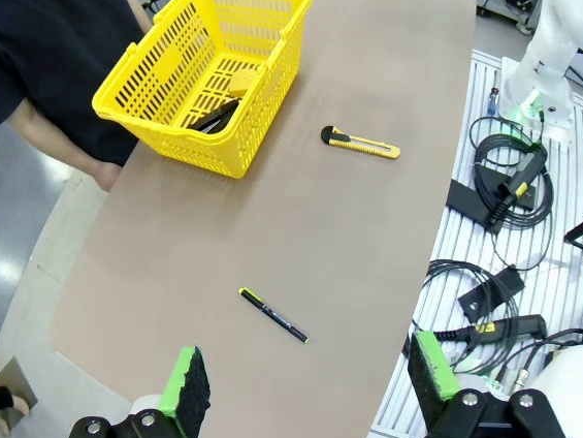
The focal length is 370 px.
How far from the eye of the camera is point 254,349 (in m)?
0.550

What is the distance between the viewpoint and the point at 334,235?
60.5 cm

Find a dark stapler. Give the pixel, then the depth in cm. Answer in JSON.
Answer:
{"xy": [215, 117], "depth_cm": 66.3}

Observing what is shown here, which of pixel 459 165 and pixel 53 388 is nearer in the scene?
pixel 459 165

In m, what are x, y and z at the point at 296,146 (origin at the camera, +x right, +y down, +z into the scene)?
(0.010, -0.132, 0.670)

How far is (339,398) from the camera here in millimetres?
512

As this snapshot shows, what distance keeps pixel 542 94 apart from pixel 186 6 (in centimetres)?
82.6

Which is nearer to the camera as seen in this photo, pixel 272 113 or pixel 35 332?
pixel 272 113

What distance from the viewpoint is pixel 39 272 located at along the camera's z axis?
159.1 cm

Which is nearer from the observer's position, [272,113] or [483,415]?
[483,415]

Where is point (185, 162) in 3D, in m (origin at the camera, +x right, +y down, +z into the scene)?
(-0.200, -0.107, 0.681)

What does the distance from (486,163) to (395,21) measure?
15.53 inches

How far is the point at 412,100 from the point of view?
0.688m

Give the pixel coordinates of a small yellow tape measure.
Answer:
(246, 81)

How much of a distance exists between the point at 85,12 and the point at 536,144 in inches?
40.31

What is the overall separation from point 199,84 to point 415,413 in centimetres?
78.6

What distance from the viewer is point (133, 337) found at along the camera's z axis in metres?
0.571

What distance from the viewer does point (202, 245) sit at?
2.030 feet

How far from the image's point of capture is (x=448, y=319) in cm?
67.4
